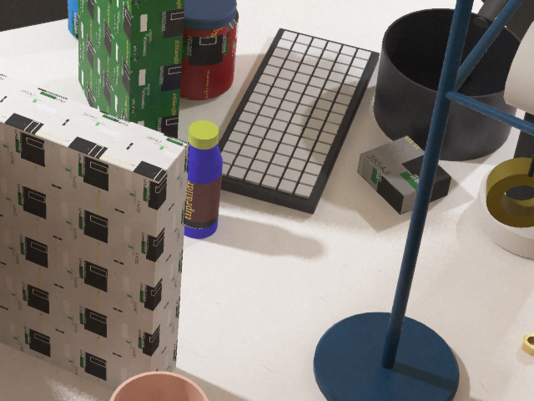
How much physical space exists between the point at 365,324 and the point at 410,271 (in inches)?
5.81

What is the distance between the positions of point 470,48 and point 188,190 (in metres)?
0.45

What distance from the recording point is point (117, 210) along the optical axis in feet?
3.85

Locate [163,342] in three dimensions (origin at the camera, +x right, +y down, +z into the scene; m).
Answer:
(-0.095, 0.130, 1.295)

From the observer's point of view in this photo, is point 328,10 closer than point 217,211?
No

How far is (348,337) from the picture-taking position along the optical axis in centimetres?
138.9

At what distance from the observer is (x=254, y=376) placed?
136.1cm

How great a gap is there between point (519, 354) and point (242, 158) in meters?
0.38

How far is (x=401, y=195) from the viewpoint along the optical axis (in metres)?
1.53

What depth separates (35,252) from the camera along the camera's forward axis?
1256 millimetres

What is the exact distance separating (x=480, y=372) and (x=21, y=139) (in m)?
0.52

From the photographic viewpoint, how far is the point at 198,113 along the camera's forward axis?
1.65 meters

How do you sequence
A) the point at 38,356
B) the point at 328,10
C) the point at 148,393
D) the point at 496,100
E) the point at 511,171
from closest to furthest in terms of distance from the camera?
1. the point at 511,171
2. the point at 148,393
3. the point at 38,356
4. the point at 496,100
5. the point at 328,10

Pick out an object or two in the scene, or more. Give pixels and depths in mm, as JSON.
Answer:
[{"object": "keyboard", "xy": [294, 119], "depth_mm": 1626}, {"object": "bottle", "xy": [203, 180], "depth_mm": 1437}]

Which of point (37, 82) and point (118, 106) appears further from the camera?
point (37, 82)

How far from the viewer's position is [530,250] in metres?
1.50

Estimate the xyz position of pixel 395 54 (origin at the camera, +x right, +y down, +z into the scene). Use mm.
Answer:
(153, -174, 1688)

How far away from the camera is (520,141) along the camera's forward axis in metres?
1.48
